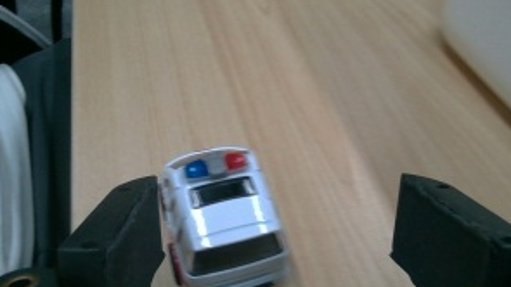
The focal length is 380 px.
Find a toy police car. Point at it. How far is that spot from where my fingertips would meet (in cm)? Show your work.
Where the fingertips would meet: at (275, 195), depth ≈ 11.2 cm
Toy police car: at (229, 253), depth ≈ 11.5 cm
Forward = object depth − fingertip depth = 11.5 − 11.2 = 0.3 cm
Right of the fingertips ≈ -1.4 cm
Down from the fingertips ≈ 1.8 cm
Distance = √(forward² + right² + down²) = √(0.3² + (-1.4)² + 1.8²) = 2.3 cm
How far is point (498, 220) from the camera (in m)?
0.072
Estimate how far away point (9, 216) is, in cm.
20.7
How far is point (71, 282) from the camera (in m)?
0.065
